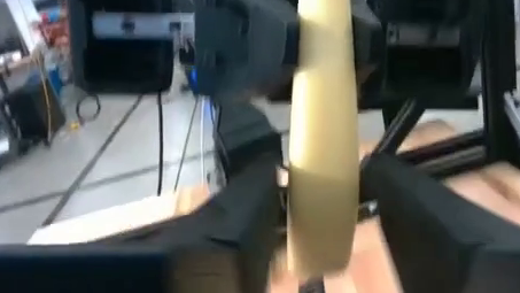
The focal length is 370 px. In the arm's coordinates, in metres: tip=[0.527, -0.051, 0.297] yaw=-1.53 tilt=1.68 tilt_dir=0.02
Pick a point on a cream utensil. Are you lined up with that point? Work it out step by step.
Cream utensil: pixel (323, 43)
Going straight down, the gripper lands at: (327, 168)
Gap right in the picture ≈ 0.006 m
Gap up in the picture ≈ -0.003 m
Picture right, in the arm's axes = (cos(yaw), sin(yaw)) = (cos(-1.53), sin(-1.53)) = (0.041, -0.999)
Picture up, in the arm's axes = (-sin(yaw), cos(yaw)) = (0.999, 0.041)
Move = gap right × picture right + gap up × picture up = 0.006 × (0.041, -0.999) + (-0.003) × (0.999, 0.041) = (-0.003, -0.006) m
New position = tip + move = (0.527, -0.051) + (-0.003, -0.006) = (0.524, -0.057) m
Length of the move = √((-0.003)² + (-0.006)²) = 0.007 m
Lined up (within 0.02 m)? 0.007 < 0.02, so yes
